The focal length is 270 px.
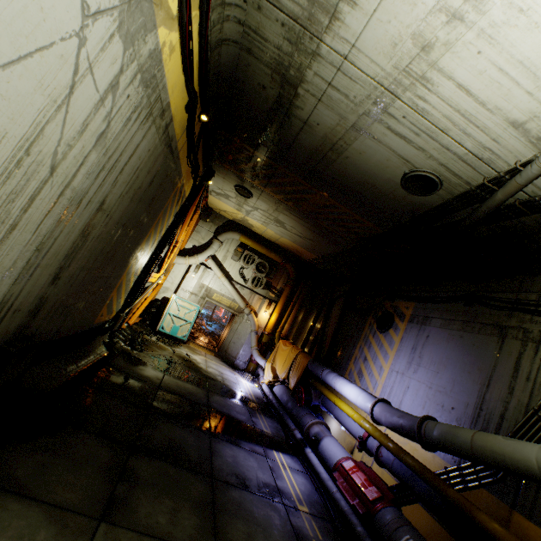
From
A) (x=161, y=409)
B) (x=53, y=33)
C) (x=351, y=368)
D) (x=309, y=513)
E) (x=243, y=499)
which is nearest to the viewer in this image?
(x=53, y=33)

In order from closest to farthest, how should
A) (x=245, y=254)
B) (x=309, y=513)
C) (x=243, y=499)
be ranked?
(x=243, y=499), (x=309, y=513), (x=245, y=254)

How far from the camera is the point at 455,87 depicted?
13.3 feet

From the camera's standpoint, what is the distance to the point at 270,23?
4436 mm

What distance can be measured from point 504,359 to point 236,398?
7807 mm

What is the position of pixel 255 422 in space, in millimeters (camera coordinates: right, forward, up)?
(-468, 8461, -4691)

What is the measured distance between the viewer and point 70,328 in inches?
217

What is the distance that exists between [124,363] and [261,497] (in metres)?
5.20

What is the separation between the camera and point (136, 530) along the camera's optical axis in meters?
3.29

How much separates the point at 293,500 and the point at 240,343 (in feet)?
32.9

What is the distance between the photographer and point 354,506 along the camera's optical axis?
18.8ft

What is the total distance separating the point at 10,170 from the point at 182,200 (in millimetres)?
6725

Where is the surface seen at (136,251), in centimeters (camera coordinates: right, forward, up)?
(-343, 705, 50)

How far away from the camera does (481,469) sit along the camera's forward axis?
522 cm

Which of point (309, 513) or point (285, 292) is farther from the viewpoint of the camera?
point (285, 292)

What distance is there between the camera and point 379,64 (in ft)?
13.9

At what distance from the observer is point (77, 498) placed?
10.9 ft

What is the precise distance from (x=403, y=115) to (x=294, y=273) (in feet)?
37.6

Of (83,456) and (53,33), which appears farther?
(83,456)

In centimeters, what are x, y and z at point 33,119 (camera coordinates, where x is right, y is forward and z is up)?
(-201, 232, 128)

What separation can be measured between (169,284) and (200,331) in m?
5.61

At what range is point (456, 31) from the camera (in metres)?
3.46

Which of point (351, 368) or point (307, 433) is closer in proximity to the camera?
point (307, 433)
